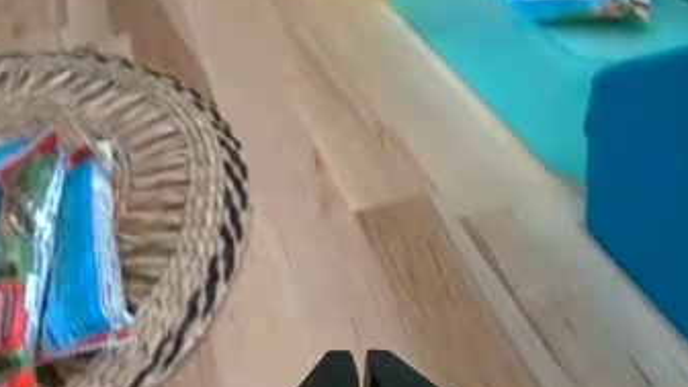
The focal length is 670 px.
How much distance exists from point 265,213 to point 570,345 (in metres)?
0.149

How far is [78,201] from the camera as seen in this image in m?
0.294

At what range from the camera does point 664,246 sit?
26.1cm

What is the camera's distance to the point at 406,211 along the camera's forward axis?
12.90 inches

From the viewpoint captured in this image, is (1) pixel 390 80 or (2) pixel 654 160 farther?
(1) pixel 390 80

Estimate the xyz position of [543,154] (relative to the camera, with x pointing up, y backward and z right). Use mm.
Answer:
(18, -350, 97)

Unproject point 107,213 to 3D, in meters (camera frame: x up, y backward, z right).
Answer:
(-0.009, -0.295, -0.104)

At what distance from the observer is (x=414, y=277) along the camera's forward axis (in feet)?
0.960

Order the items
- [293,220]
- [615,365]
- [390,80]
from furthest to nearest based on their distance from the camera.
[390,80] > [293,220] > [615,365]

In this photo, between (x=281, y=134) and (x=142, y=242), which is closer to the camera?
(x=142, y=242)

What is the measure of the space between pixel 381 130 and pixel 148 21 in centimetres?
23.5

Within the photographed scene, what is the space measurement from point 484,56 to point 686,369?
193 millimetres

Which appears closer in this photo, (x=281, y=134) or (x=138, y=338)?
(x=138, y=338)

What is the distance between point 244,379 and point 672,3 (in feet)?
1.295

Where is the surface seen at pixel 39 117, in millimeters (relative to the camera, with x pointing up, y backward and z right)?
(46, -404, -183)

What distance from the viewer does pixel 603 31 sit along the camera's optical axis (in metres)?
0.457

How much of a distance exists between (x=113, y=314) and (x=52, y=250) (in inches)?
1.62

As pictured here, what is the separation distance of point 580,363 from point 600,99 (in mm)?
102

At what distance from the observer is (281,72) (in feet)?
1.452

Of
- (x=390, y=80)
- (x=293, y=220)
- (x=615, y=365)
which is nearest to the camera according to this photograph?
(x=615, y=365)

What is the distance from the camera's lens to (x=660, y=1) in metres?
0.487

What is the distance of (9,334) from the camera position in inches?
9.46

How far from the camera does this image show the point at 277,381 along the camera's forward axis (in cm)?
25.1
